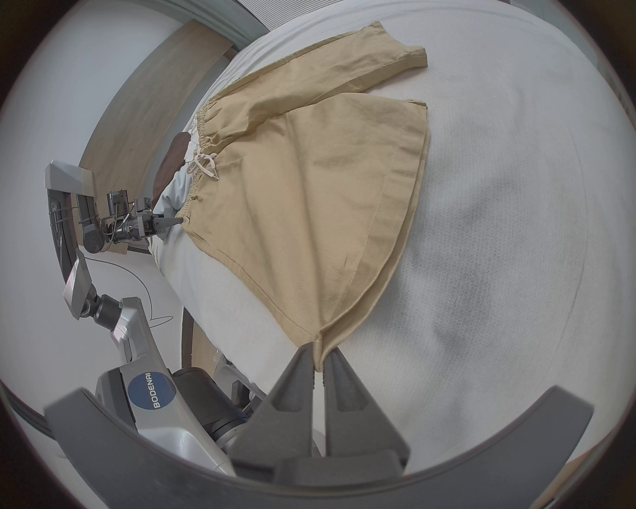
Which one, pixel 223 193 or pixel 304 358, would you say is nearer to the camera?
pixel 304 358

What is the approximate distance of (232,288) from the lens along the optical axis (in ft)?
0.73

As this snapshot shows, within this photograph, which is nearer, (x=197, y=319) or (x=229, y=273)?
(x=229, y=273)

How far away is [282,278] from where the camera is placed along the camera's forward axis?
6.47 inches

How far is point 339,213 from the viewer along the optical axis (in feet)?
0.47

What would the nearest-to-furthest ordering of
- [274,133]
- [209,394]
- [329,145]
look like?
[329,145], [274,133], [209,394]

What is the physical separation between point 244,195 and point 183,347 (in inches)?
57.41

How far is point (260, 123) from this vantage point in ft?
0.75

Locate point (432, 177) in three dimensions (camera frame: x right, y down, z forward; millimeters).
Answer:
(92, -62, 115)

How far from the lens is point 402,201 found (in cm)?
11.9

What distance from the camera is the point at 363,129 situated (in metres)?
0.14

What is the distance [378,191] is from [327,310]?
105 millimetres

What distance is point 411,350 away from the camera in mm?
108

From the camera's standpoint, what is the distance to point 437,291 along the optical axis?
0.349 feet

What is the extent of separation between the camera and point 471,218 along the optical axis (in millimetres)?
97

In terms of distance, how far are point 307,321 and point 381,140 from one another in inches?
6.90

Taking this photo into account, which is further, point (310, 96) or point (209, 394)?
point (209, 394)

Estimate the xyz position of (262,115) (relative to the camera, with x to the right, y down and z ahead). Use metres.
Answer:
(-0.085, -0.215, 0.213)

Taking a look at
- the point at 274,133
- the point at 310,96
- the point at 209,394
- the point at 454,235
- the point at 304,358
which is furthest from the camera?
the point at 209,394

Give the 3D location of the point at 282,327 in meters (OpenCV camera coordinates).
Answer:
(-0.035, 0.073, 0.162)

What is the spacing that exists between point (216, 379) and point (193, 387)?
0.31 meters

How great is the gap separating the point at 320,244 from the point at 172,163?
60.1 centimetres

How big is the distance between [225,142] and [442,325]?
41.4 cm
